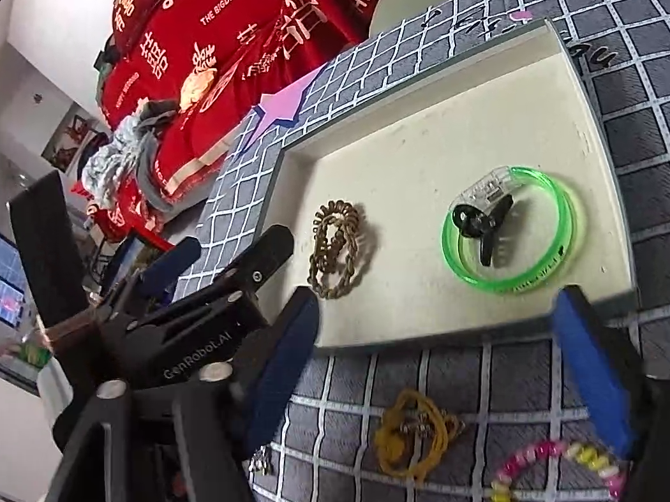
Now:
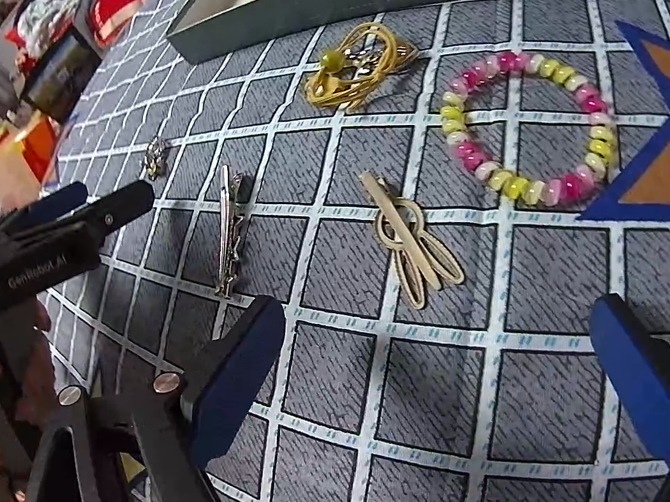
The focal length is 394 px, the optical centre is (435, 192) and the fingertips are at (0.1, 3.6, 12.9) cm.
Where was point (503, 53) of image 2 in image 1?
[542, 436]
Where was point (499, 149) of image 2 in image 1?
out of view
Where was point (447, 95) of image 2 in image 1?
[495, 483]
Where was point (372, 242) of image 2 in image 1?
out of view
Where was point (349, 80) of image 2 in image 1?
[411, 449]
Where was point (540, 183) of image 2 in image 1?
out of view
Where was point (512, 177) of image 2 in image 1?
out of view
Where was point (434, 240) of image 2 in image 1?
out of view
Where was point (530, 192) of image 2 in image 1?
out of view
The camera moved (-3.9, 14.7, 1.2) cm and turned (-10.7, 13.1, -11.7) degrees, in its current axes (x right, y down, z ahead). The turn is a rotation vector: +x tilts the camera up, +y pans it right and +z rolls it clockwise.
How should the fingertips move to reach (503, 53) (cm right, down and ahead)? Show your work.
In image 1: (542, 436)
Lens distortion: too large to triangulate
Depth ~ 15.8 cm
Right of the camera ~ 2.9 cm
Down from the camera ~ -5.9 cm
From the fingertips = (right, down, depth) - fingertips = (2.9, -5.9, 15.8) - (0.1, 3.6, 12.9) = (2.8, -9.5, 2.9) cm
Between the fingers? no
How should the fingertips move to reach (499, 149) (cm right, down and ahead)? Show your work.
In image 1: out of view, so can't triangulate
Depth ~ 14.8 cm
Right of the camera = (x - centre x) * depth / focal length = (499 - 435) * 14.8 / 394 = 2.4 cm
Down from the camera = (y - centre y) * depth / focal length = (149 - 192) * 14.8 / 394 = -1.6 cm
From the fingertips = (right, down, depth) - fingertips = (2.4, -1.6, 14.8) - (0.1, 3.6, 12.9) = (2.3, -5.2, 1.9) cm
Between the fingers? no
